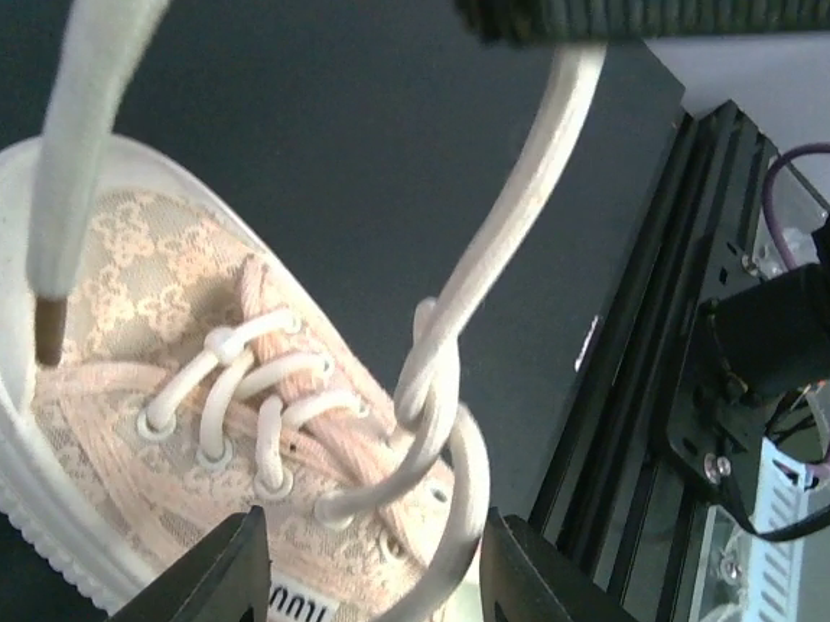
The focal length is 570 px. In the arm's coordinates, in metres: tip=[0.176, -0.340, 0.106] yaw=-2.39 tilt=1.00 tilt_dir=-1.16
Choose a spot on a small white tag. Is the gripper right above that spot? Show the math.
Small white tag: at (300, 608)
Where the gripper would land: (298, 564)
Offset right in the picture ≈ 0.002 m
Offset up in the picture ≈ -0.008 m
Picture right, in the arm's axes = (cos(yaw), sin(yaw)) = (cos(-2.39), sin(-2.39)) = (-0.731, -0.683)
Picture up, in the arm's axes = (-sin(yaw), cos(yaw)) = (0.683, -0.731)
Move = offset right × picture right + offset up × picture up = 0.002 × (-0.731, -0.683) + (-0.008) × (0.683, -0.731) = (-0.007, 0.004) m
New position = tip + move = (0.176, -0.340) + (-0.007, 0.004) = (0.169, -0.336) m
Distance to move = √((-0.007)² + 0.004²) = 0.008 m
Lined up (within 0.02 m)? 0.008 < 0.02, so yes
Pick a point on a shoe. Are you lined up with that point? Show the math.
Shoe: at (204, 396)
Where the gripper would land: (298, 564)
Offset right in the picture ≈ -0.024 m
Offset up in the picture ≈ 0.039 m
Picture right, in the arm's axes = (cos(yaw), sin(yaw)) = (cos(-2.39), sin(-2.39)) = (-0.731, -0.683)
Picture up, in the arm's axes = (-sin(yaw), cos(yaw)) = (0.683, -0.731)
Move = offset right × picture right + offset up × picture up = -0.024 × (-0.731, -0.683) + 0.039 × (0.683, -0.731) = (0.044, -0.012) m
New position = tip + move = (0.176, -0.340) + (0.044, -0.012) = (0.220, -0.352) m
Distance to move = √(0.044² + (-0.012)²) = 0.046 m
Lined up (within 0.02 m)? 0.046 ≥ 0.02, so no
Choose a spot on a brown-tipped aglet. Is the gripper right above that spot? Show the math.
Brown-tipped aglet: at (54, 319)
Where the gripper would land: (298, 564)
Offset right in the picture ≈ -0.060 m
Offset up in the picture ≈ 0.051 m
Picture right, in the arm's axes = (cos(yaw), sin(yaw)) = (cos(-2.39), sin(-2.39)) = (-0.731, -0.683)
Picture up, in the arm's axes = (-sin(yaw), cos(yaw)) = (0.683, -0.731)
Move = offset right × picture right + offset up × picture up = -0.060 × (-0.731, -0.683) + 0.051 × (0.683, -0.731) = (0.079, 0.004) m
New position = tip + move = (0.176, -0.340) + (0.079, 0.004) = (0.255, -0.336) m
Distance to move = √(0.079² + 0.004²) = 0.079 m
Lined up (within 0.02 m)? 0.079 ≥ 0.02, so no
